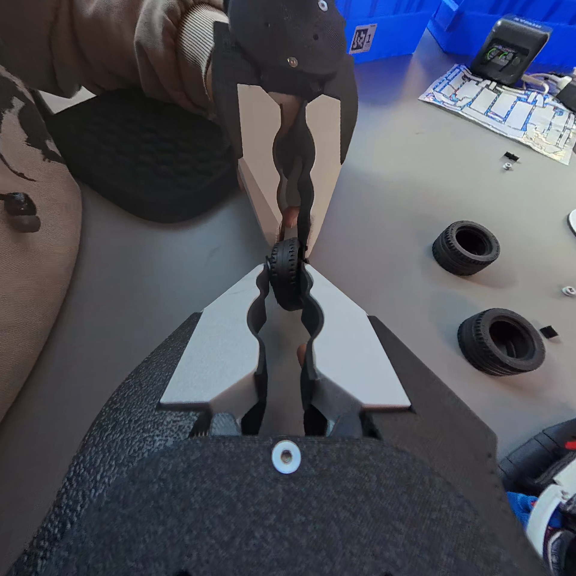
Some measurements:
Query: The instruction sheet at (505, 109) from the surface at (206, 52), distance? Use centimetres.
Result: approximately 41.6 cm
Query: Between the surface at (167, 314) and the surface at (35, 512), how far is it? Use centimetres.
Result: approximately 10.9 cm
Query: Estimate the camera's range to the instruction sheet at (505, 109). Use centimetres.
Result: approximately 34.9 cm
